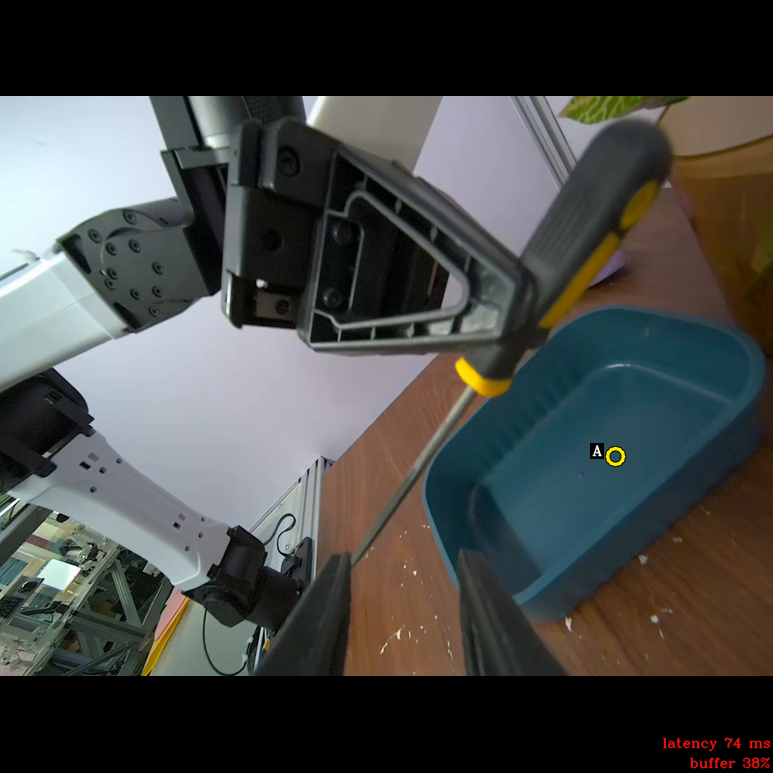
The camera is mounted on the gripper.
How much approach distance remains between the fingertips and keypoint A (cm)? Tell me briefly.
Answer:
Keypoint A: 15.9 cm.
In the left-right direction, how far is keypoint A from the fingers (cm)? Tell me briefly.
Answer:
Best guess: 19.0 cm to the right.
